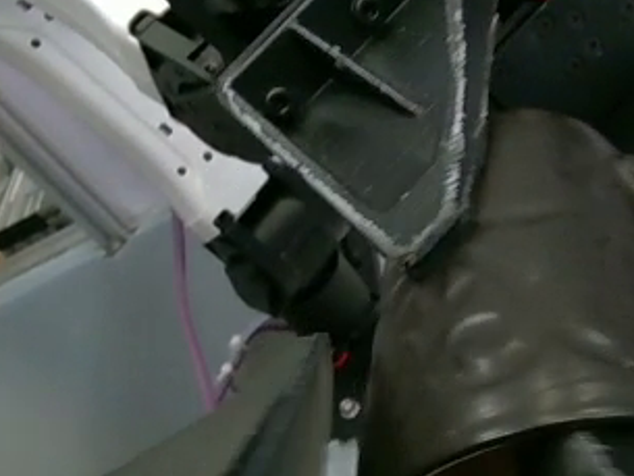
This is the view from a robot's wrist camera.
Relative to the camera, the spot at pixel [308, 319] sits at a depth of 573 millimeters.
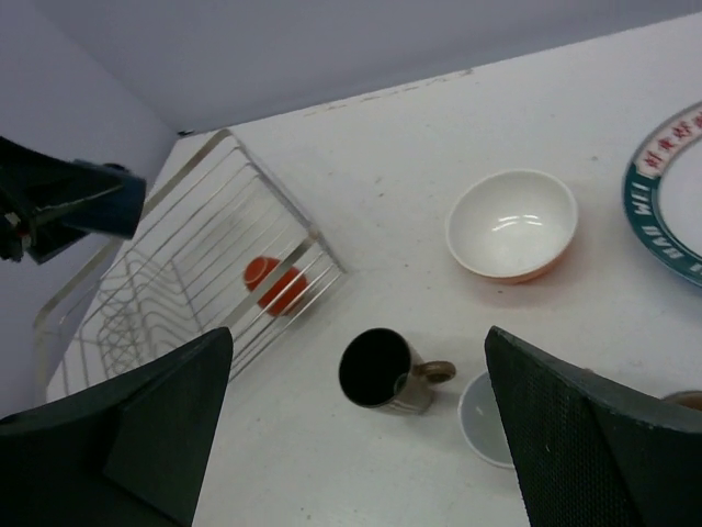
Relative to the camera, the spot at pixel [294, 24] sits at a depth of 642 millimeters.
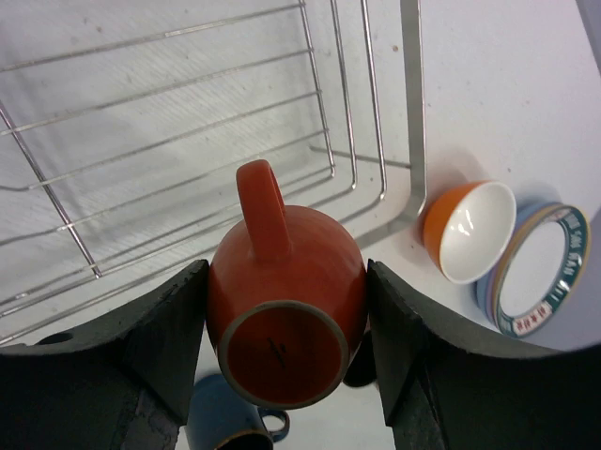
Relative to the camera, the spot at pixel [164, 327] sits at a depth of 96 millimeters.
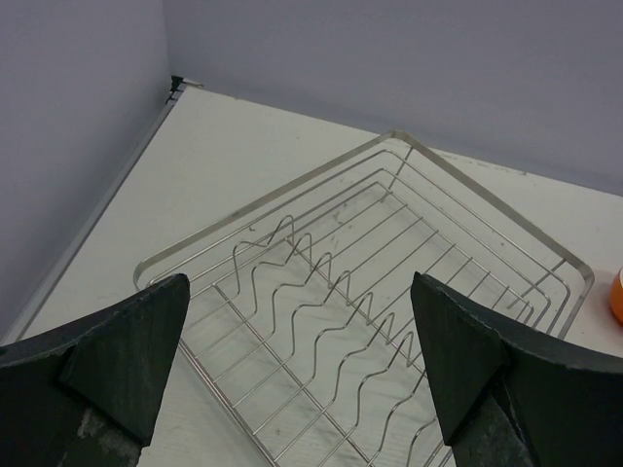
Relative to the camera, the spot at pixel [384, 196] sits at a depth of 600 millimeters.
